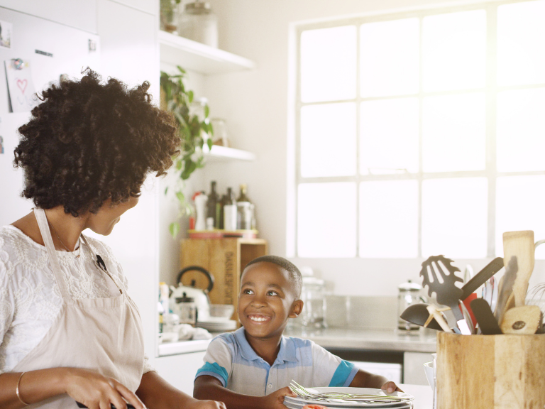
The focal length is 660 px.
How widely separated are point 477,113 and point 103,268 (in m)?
2.61

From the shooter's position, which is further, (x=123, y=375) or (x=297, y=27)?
(x=297, y=27)

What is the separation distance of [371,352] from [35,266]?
2.02 metres

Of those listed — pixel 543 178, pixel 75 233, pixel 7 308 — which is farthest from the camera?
pixel 543 178

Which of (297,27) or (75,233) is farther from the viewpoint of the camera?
(297,27)

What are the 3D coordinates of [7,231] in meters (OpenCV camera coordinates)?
(-0.45, 0.05, 1.11)

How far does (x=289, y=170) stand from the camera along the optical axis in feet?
12.3

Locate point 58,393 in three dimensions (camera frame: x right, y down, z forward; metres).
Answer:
(-0.33, 0.29, 1.00)

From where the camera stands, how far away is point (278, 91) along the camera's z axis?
3758mm

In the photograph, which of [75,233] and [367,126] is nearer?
[75,233]

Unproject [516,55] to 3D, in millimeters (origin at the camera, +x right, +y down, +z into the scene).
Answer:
(1230, -753, 3362)

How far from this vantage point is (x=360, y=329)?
3.42m

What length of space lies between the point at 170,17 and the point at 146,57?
0.72 meters

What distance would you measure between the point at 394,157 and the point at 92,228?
259cm

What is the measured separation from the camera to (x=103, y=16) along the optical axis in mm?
2510

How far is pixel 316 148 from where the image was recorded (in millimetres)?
3801

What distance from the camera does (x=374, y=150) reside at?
3.66m

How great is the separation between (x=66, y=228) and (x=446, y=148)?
2648 millimetres

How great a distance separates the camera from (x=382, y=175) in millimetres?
3614

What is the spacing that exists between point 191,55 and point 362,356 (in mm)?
1782

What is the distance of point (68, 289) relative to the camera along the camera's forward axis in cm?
116

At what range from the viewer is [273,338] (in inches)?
62.2

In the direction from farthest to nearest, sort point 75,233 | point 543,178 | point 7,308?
point 543,178 → point 75,233 → point 7,308
